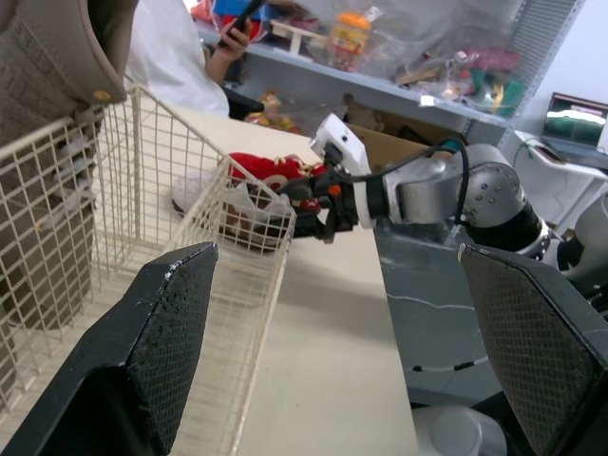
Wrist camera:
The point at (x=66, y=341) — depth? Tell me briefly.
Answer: 0.285 meters or so.
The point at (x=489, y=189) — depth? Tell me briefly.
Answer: 0.349 meters or so.
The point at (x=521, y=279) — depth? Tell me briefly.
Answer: 0.075 meters or so.
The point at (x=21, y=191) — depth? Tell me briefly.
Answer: 0.200 meters or so.
